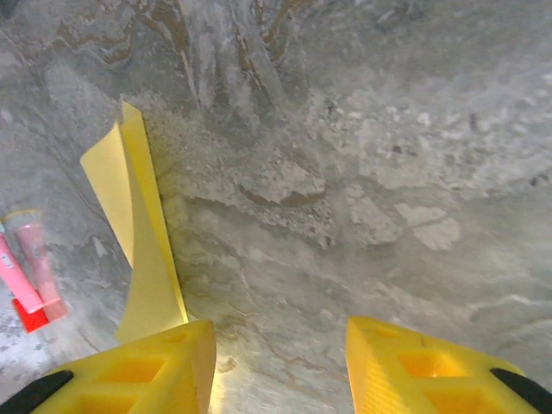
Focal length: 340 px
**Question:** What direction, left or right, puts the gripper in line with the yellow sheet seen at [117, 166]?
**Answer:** left

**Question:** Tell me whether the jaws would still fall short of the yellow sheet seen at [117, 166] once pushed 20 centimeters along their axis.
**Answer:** no

